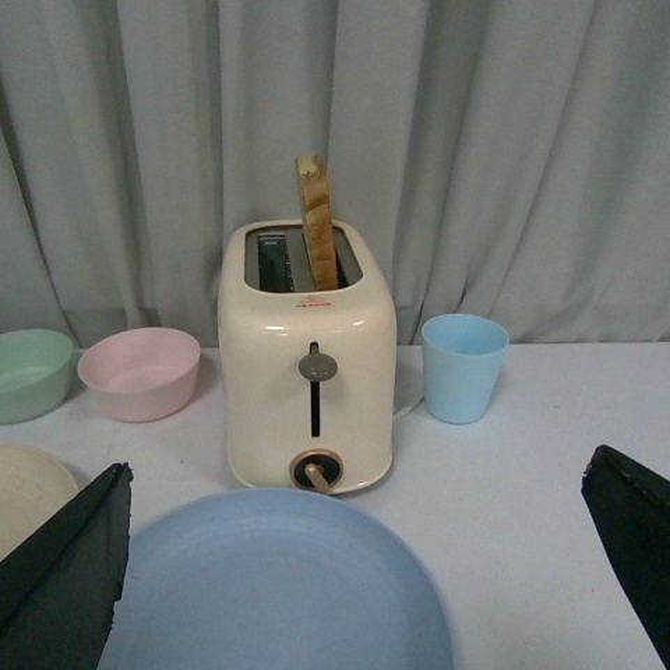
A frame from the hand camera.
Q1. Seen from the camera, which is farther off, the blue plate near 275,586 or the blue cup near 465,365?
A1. the blue cup

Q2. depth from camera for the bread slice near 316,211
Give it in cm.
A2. 40.9 centimeters

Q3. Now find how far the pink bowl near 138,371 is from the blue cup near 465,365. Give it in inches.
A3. 12.9 inches

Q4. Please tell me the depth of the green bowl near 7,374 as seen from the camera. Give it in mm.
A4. 580 millimeters

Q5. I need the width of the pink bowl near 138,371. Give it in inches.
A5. 4.2 inches

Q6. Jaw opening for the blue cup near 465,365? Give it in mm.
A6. 67 millimeters

